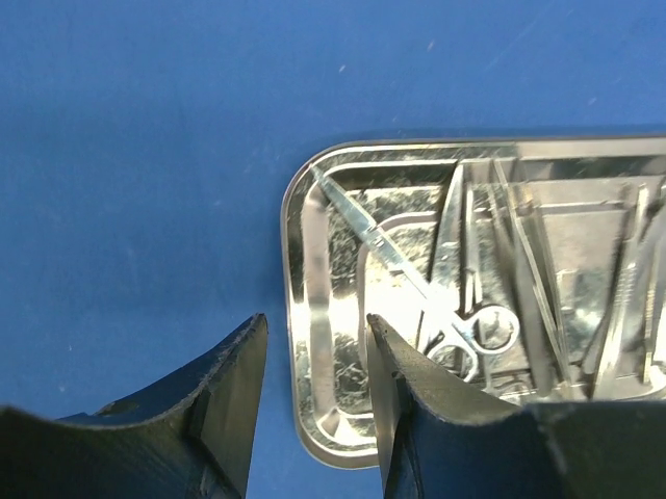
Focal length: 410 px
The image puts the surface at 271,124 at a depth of 17.8 cm.
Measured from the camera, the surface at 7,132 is 16.1 cm away.
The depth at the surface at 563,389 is 23.3 cm.
